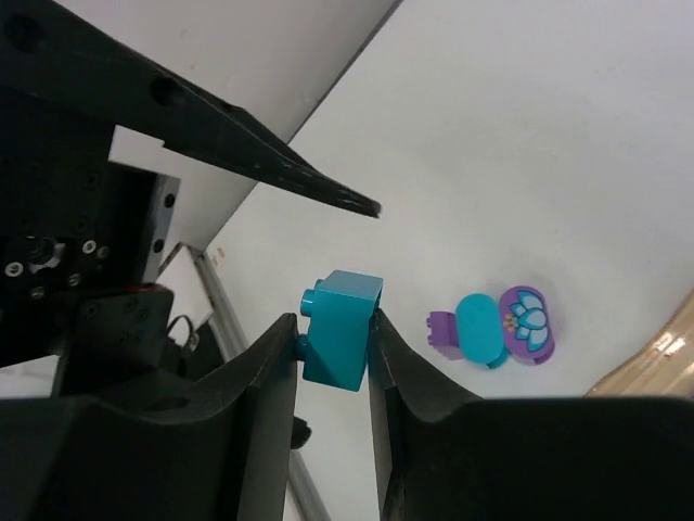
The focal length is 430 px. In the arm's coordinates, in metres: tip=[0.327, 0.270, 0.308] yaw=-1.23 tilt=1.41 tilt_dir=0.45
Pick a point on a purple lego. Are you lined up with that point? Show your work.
Purple lego: pixel (441, 339)
Where the gripper would land if lowered straight down: (334, 319)
Error right in the picture: about -0.053 m, after correcting for the viewing angle (in raw pixels, the point is right of the landing spot)
Error up in the picture: about 0.068 m, after correcting for the viewing angle (in raw pixels, the point is below the landing spot)
Picture right, in the arm's axes = (cos(yaw), sin(yaw)) = (cos(-1.23), sin(-1.23)) = (0.334, -0.942)
Picture up, in the arm's axes = (-sin(yaw), cos(yaw)) = (0.942, 0.334)
Move = error right * picture right + error up * picture up = -0.053 * (0.334, -0.942) + 0.068 * (0.942, 0.334) = (0.046, 0.073) m
Goal = tip + move = (0.327, 0.270) + (0.046, 0.073) = (0.373, 0.343) m
Length of the move = sqrt(0.046^2 + 0.073^2) = 0.086 m
Lined up (within 0.02 m)? 0.086 >= 0.02, so no
